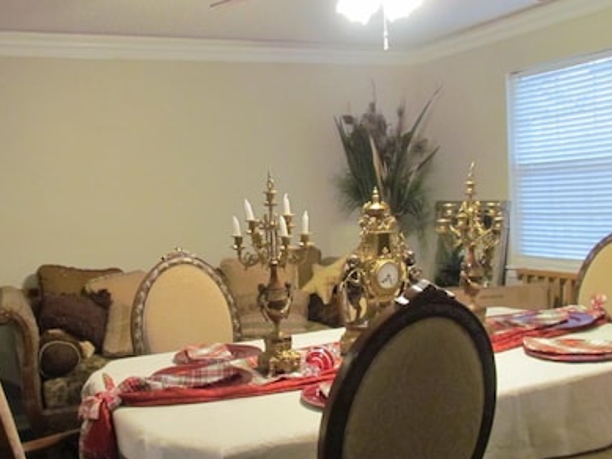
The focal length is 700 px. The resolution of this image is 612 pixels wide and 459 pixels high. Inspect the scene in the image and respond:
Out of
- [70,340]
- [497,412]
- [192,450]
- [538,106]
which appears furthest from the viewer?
[538,106]

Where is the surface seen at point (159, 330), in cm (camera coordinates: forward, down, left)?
(266, 39, 56)

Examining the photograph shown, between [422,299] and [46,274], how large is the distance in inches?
119

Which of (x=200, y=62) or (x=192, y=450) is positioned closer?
(x=192, y=450)

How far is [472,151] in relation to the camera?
4864mm

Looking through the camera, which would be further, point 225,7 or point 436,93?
point 436,93

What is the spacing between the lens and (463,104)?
4.90 meters

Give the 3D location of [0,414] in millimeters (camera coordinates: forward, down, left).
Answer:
(1611, 436, 720)

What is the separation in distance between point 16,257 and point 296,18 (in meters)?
2.15

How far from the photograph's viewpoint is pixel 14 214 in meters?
4.08

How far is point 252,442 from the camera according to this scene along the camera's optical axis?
5.14 feet

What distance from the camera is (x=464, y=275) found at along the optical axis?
8.33ft

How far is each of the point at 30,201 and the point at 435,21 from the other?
2658 millimetres

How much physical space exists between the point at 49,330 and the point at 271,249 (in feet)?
6.56

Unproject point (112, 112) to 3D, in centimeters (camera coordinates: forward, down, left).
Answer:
(434, -73, 120)

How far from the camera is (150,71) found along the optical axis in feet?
14.5

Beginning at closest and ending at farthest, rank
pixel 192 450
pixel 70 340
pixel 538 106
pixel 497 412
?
pixel 192 450, pixel 497 412, pixel 70 340, pixel 538 106

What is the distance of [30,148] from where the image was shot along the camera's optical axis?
13.5 feet

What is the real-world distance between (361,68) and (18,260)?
2.72 metres

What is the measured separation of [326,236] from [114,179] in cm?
156

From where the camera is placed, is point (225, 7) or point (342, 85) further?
point (342, 85)

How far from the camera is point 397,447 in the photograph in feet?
4.94

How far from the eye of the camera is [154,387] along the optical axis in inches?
75.9
